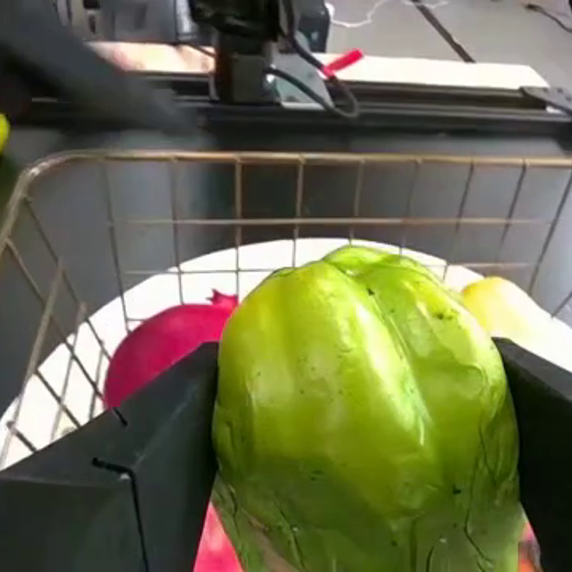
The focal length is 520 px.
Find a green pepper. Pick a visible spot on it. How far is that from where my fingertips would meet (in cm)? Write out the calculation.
Where the fingertips would meet: pixel (371, 370), depth: about 10.9 cm
Green pepper: pixel (364, 405), depth: about 7.7 cm
Forward = object depth - fingertip depth = 7.7 - 10.9 = -3.2 cm
Right of the fingertips: about -0.4 cm
Down from the fingertips: about 0.0 cm
Total distance = sqrt(forward^2 + right^2 + down^2) = sqrt((-3.2)^2 + (-0.4)^2 + 0.0^2) = 3.2 cm
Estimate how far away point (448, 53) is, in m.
2.93
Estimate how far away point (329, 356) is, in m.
0.08
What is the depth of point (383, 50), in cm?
287.1
